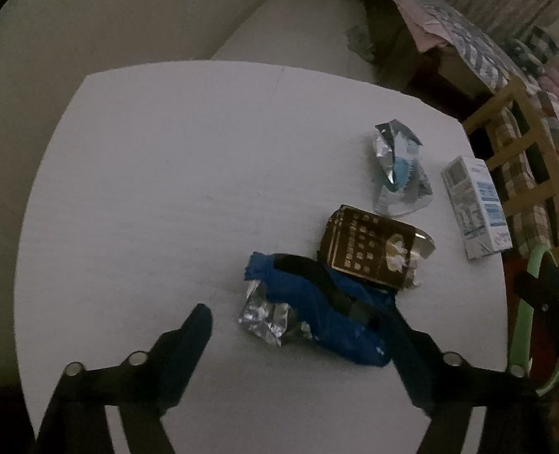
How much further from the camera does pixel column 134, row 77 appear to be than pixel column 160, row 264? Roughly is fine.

2 in.

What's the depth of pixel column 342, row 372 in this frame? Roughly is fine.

6 in.

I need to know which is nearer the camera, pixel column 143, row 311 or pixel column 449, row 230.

Pixel column 143, row 311.

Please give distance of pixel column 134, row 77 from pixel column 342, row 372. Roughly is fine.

14 in.

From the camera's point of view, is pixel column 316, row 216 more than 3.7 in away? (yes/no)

Yes.

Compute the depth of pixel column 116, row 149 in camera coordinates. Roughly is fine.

7 in.

